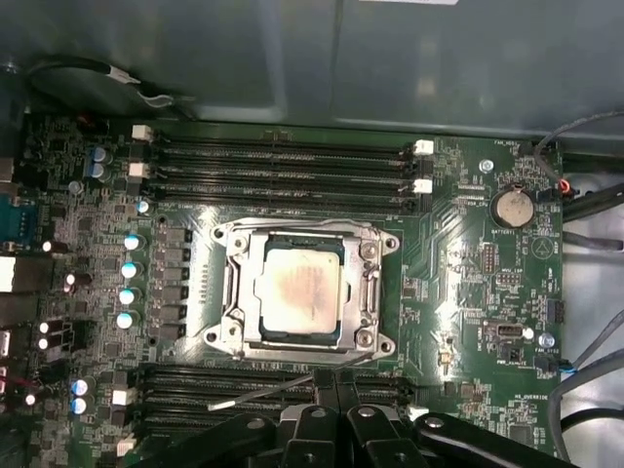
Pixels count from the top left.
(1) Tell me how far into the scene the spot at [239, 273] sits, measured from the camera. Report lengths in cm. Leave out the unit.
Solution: 20.6
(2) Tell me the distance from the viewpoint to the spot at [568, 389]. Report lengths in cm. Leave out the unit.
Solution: 18.6
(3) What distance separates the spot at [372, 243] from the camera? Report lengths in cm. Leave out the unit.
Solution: 20.7
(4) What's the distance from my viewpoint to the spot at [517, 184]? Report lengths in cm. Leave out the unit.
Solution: 20.8
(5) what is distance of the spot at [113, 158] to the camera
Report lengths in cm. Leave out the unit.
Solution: 21.5
